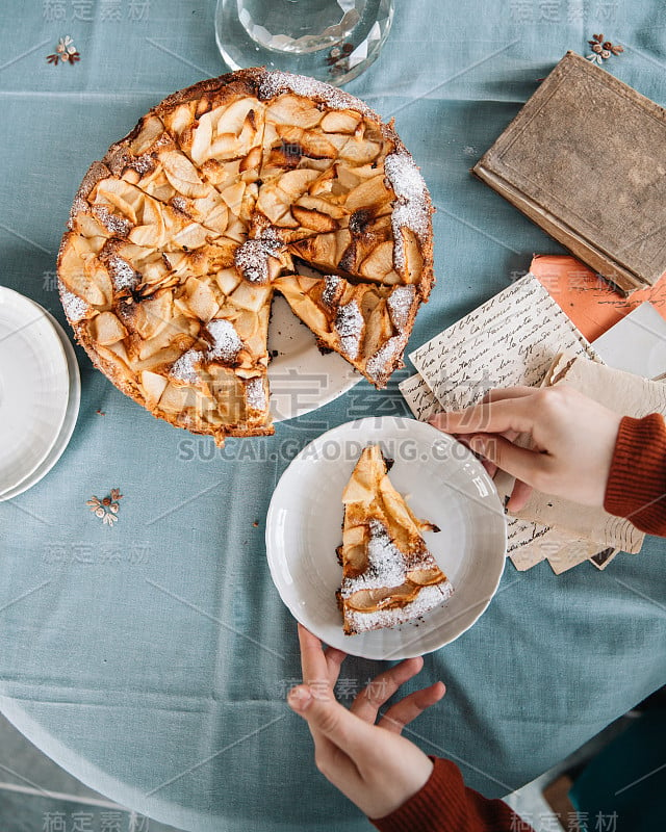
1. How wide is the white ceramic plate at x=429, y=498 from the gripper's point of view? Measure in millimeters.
175 millimeters
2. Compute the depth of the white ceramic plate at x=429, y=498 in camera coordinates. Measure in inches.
26.7 inches
